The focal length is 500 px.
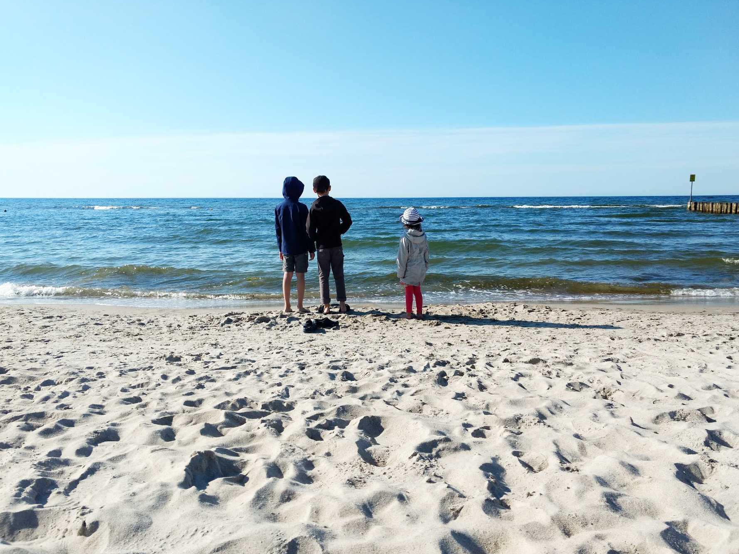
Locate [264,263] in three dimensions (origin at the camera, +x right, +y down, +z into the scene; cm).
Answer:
(-277, -36, 1318)

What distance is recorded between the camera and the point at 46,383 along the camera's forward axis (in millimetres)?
3912

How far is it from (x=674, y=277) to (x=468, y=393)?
9.94 meters

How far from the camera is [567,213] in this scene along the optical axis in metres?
36.1

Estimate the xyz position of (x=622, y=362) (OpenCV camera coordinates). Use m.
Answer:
(2.36, 0.80, 4.66)

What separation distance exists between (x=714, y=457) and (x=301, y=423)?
2369mm

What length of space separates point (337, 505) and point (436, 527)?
0.46 meters

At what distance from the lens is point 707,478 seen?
2.53 meters

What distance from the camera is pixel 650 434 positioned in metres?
3.04

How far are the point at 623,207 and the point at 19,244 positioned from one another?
4640cm

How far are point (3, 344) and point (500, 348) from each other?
5316 millimetres

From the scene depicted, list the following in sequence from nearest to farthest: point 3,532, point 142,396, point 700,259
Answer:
point 3,532 < point 142,396 < point 700,259

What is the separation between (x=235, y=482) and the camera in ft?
8.22

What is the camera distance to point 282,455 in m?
2.76

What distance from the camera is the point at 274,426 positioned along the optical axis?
3158 millimetres

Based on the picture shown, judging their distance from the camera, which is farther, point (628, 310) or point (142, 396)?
point (628, 310)

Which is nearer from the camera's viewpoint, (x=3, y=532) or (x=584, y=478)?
(x=3, y=532)

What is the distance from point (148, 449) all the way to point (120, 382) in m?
1.46

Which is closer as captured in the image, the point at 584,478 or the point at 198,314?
the point at 584,478

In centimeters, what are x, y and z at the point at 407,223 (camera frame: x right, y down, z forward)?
(53, -75, 691)

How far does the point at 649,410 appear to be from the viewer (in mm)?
3412

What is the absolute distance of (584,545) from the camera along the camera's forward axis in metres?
2.00

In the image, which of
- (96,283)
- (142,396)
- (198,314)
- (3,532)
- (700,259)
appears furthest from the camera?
(700,259)
